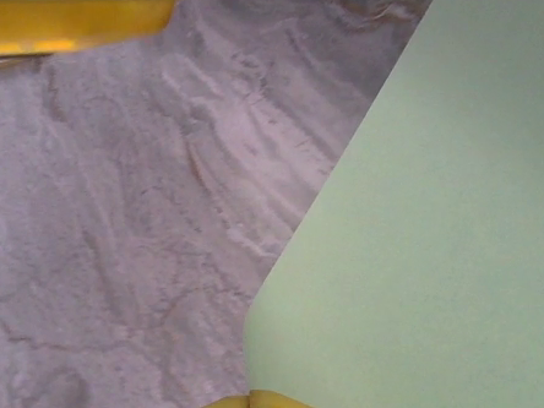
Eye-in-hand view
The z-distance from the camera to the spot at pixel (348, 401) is 5.2 inches.
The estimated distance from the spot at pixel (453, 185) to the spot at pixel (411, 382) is 2.1 inches.
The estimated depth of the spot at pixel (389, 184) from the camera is 5.6 inches.
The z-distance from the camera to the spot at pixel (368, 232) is 5.6 inches.
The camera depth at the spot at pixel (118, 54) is 8.5 inches.
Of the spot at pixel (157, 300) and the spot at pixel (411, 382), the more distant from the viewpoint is the spot at pixel (157, 300).
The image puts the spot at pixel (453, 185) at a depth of 5.1 inches.
